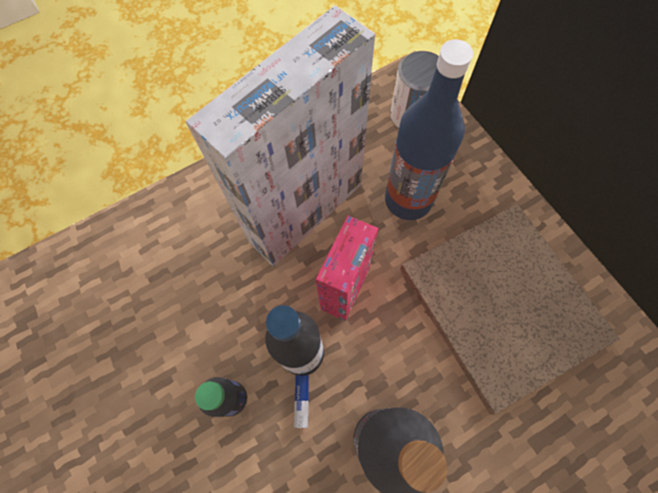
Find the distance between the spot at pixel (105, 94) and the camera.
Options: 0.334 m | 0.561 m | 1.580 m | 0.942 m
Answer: 1.580 m
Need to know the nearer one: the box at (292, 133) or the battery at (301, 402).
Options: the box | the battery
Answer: the box
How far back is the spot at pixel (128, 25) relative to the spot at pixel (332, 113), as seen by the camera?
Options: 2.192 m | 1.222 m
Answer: 1.222 m
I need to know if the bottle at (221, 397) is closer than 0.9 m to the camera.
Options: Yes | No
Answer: Yes
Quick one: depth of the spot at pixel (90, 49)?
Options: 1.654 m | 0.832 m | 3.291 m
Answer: 1.654 m
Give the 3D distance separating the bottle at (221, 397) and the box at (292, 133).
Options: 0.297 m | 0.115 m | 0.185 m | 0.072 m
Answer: 0.297 m
